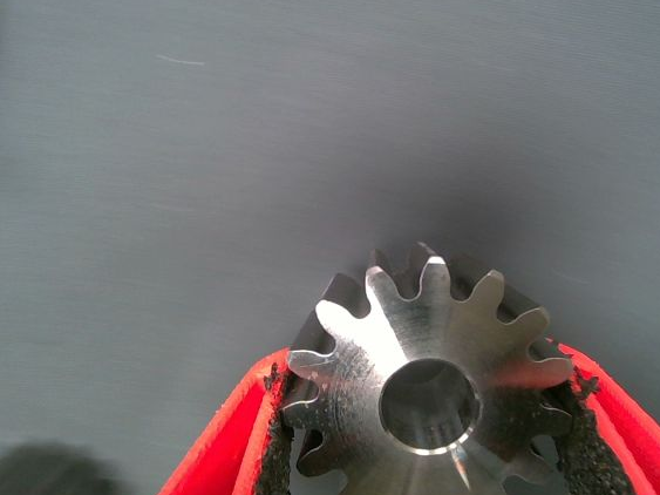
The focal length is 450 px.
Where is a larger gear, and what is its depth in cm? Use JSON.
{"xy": [462, 409], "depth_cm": 7.7}
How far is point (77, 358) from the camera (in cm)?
10.7
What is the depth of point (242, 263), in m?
0.107
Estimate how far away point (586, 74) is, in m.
0.112
